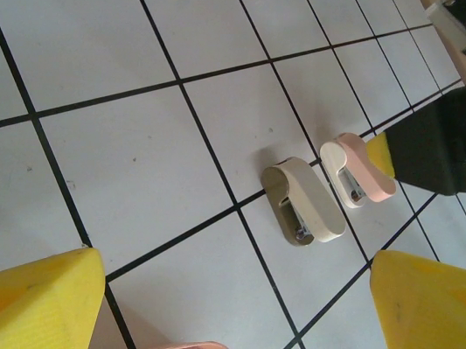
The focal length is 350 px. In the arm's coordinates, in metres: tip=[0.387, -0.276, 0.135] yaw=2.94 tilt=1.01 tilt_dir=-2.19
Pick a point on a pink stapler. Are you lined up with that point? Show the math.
Pink stapler: at (358, 169)
Where the gripper would land if lowered straight down: (113, 281)
Gap right in the picture ≈ 0.180 m
Gap up in the picture ≈ 0.089 m
Picture right, in the arm's axes = (cos(yaw), sin(yaw)) = (cos(2.94), sin(2.94)) = (-0.980, 0.200)
Picture up, in the arm's axes = (-sin(yaw), cos(yaw)) = (-0.200, -0.980)
Move = gap right · picture right + gap up · picture up = 0.180 · (-0.980, 0.200) + 0.089 · (-0.200, -0.980) = (-0.194, -0.051) m
Goal = tip + move = (0.387, -0.276) + (-0.194, -0.051) = (0.193, -0.327) m
Length of the move = √((-0.194)² + (-0.051)²) = 0.201 m
Lined up (within 0.02 m)? 0.201 ≥ 0.02, so no
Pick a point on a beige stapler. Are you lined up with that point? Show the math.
Beige stapler: at (304, 200)
Where the gripper would land if lowered straight down: (113, 281)
Gap right in the picture ≈ 0.115 m
Gap up in the picture ≈ 0.053 m
Picture right, in the arm's axes = (cos(yaw), sin(yaw)) = (cos(2.94), sin(2.94)) = (-0.980, 0.200)
Picture up, in the arm's axes = (-sin(yaw), cos(yaw)) = (-0.200, -0.980)
Move = gap right · picture right + gap up · picture up = 0.115 · (-0.980, 0.200) + 0.053 · (-0.200, -0.980) = (-0.123, -0.029) m
Goal = tip + move = (0.387, -0.276) + (-0.123, -0.029) = (0.264, -0.305) m
Length of the move = √((-0.123)² + (-0.029)²) = 0.126 m
Lined up (within 0.02 m)? 0.126 ≥ 0.02, so no
